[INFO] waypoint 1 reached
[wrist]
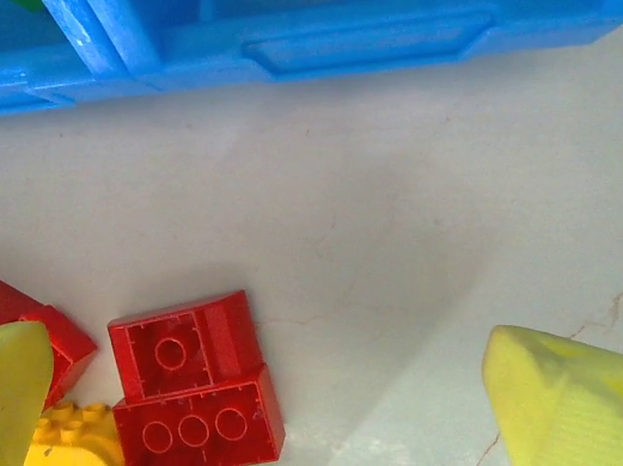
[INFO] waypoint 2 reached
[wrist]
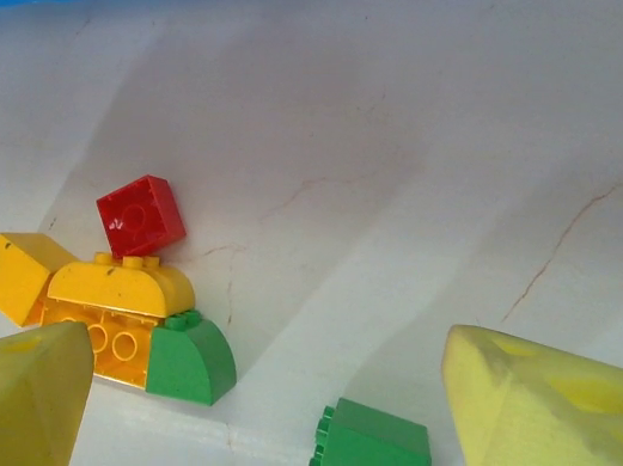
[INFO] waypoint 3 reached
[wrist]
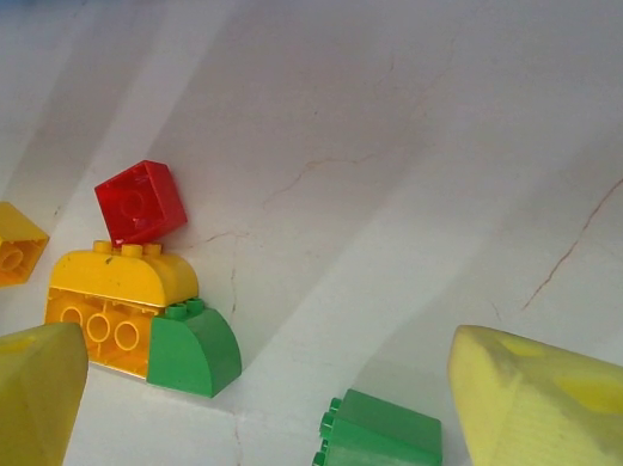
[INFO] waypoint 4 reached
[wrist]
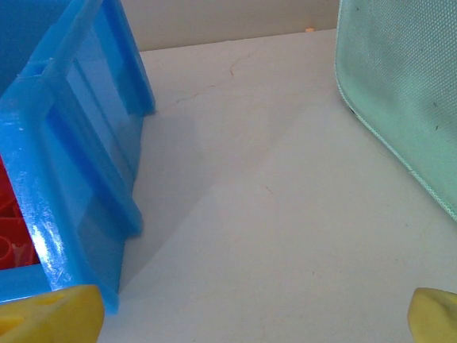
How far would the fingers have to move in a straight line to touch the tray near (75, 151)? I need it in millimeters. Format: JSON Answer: {"estimate_mm": 104}
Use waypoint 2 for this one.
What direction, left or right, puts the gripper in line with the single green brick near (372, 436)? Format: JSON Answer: {"estimate": "right"}
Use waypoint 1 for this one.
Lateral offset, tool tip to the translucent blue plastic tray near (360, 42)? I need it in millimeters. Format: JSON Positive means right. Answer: {"right_mm": 29}
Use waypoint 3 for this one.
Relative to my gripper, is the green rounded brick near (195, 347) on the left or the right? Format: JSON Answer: {"estimate": "left"}
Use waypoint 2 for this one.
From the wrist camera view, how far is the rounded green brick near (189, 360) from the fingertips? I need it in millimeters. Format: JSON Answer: {"estimate_mm": 119}
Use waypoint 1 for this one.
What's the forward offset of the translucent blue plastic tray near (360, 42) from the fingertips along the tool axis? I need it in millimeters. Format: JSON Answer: {"estimate_mm": 84}
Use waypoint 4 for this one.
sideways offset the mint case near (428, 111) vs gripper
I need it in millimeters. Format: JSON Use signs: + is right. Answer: {"right_mm": 99}
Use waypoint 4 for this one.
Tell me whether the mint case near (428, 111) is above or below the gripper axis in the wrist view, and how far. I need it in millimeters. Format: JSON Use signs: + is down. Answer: {"down_mm": -33}
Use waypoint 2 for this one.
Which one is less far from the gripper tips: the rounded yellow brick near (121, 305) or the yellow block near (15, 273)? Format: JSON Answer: {"estimate": "rounded yellow brick"}
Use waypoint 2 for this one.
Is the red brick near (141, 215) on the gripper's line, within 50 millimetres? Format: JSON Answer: {"estimate": false}
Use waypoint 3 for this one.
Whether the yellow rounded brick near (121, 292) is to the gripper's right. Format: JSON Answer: {"estimate": false}
